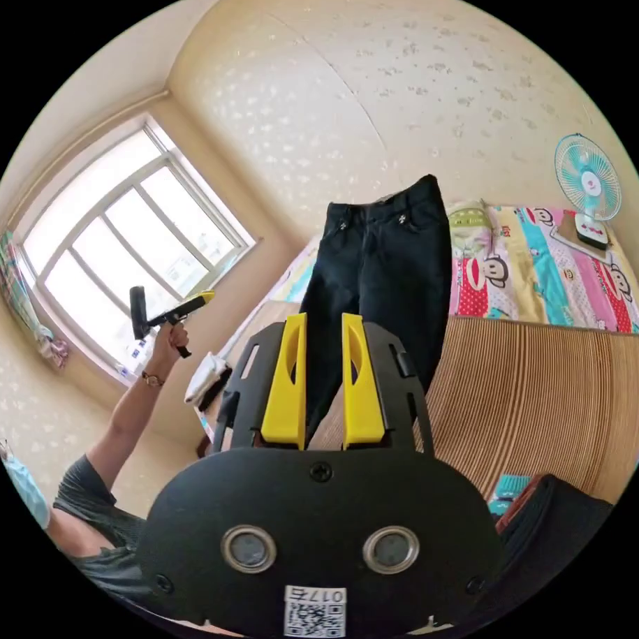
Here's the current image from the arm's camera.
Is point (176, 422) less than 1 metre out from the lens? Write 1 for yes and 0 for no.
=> 0
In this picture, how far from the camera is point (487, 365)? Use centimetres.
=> 42.8 centimetres
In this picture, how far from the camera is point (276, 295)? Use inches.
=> 57.2 inches
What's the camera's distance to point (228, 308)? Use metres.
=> 1.752 metres
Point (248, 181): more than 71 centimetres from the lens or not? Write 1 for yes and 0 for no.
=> 1
